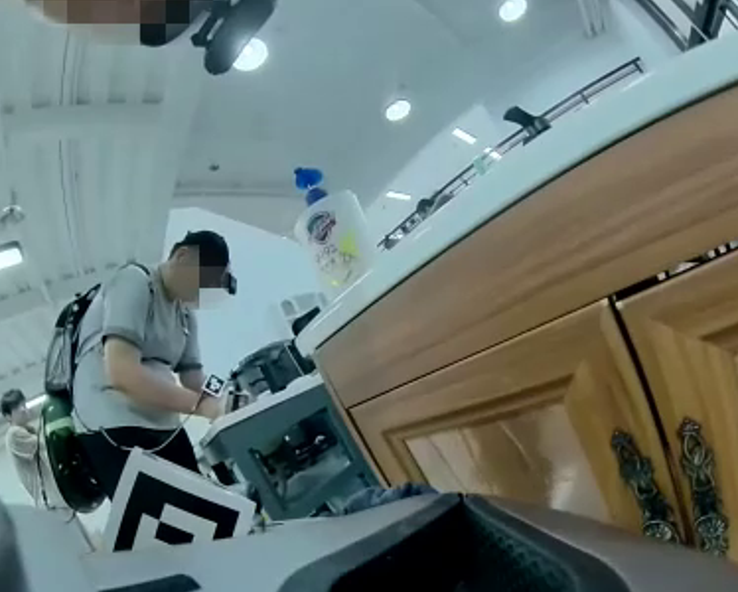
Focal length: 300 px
Operator: Along the viewing direction, how far away is the spot at column 545, row 107?
A) 4627 millimetres B) 2523 millimetres C) 1376 millimetres
Robot: A
Operator: Estimate the real-world distance between the spot at column 214, row 342 and the spot at column 458, row 200.
A) 1993 millimetres B) 3851 millimetres
Robot: B
Operator: Range to the spot at column 458, row 200?
A) 185 millimetres B) 371 millimetres
Robot: A
Operator: Could you estimate how far the spot at column 585, row 253 is from the camera?
A) 133 millimetres B) 76 millimetres
Robot: A
